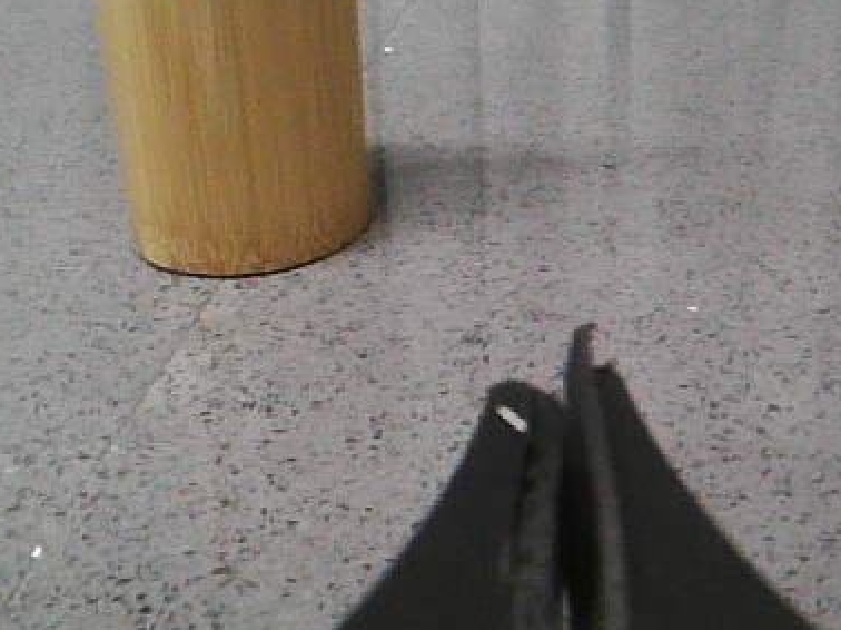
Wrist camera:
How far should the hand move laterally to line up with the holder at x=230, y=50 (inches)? From here, 3.7 in to the left.
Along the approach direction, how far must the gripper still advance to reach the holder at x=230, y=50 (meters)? Close to 0.214 m.
